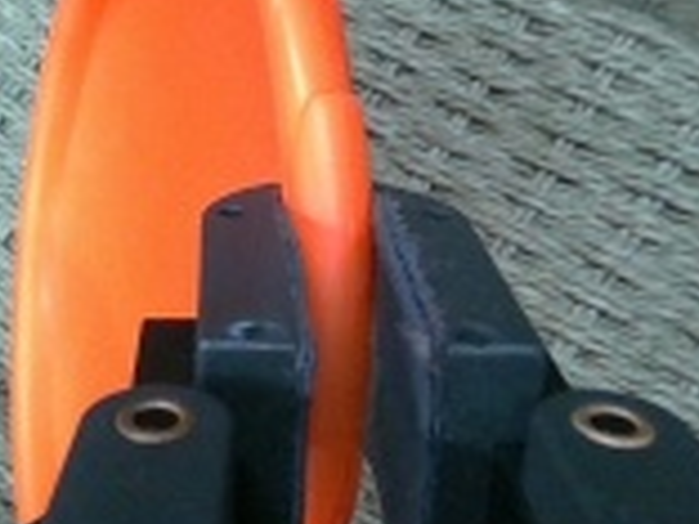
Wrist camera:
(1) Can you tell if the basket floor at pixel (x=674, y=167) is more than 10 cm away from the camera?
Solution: yes
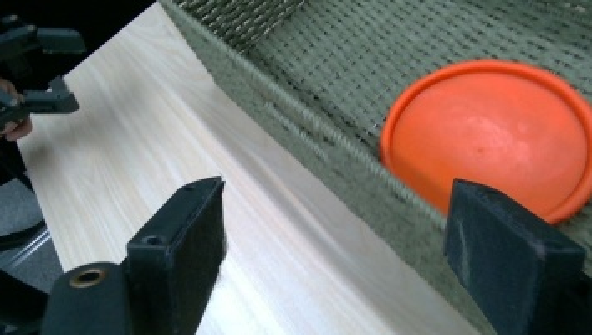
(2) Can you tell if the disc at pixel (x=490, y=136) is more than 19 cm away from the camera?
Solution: yes
